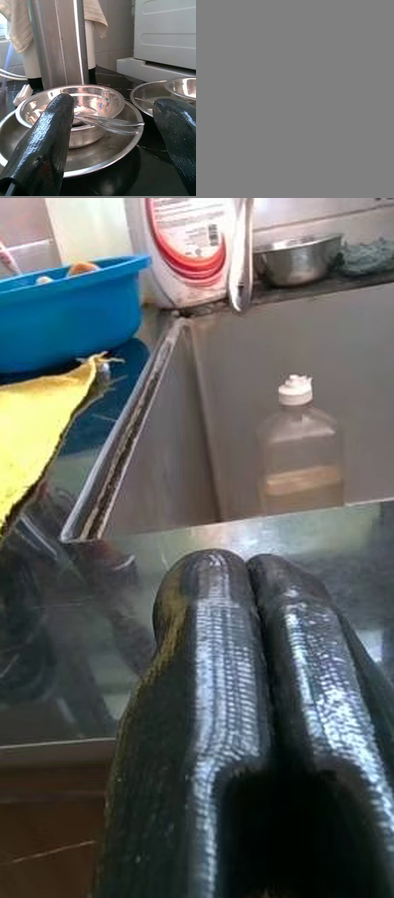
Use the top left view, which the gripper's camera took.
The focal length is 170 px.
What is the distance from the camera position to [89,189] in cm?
16.3

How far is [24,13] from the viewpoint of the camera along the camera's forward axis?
0.369 metres

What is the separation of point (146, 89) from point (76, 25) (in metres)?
0.189

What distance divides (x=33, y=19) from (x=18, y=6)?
0.316ft

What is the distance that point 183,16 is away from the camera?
0.382 meters

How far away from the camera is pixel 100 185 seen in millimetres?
167

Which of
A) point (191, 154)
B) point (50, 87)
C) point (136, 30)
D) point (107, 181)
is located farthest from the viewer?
point (136, 30)

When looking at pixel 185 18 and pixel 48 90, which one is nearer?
pixel 48 90

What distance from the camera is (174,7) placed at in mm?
395

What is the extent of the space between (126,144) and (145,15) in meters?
0.404

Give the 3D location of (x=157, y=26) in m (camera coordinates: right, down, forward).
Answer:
(0.159, -0.193, 0.440)

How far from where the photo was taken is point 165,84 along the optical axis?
0.295 m

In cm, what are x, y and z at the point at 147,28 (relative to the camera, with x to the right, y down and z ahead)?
(14.1, -19.8, 47.0)

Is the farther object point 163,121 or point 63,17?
point 63,17

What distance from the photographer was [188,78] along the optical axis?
306mm

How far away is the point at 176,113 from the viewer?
7.7 cm

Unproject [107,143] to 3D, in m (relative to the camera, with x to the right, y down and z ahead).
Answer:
(0.013, 0.062, 0.220)

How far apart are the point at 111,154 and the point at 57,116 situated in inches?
5.82

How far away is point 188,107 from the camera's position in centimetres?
7.6

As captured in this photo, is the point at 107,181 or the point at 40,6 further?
the point at 40,6

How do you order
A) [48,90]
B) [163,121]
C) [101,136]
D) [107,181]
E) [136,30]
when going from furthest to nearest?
[136,30], [48,90], [101,136], [107,181], [163,121]

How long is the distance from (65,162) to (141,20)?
1.646ft

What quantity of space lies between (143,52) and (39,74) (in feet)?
1.036
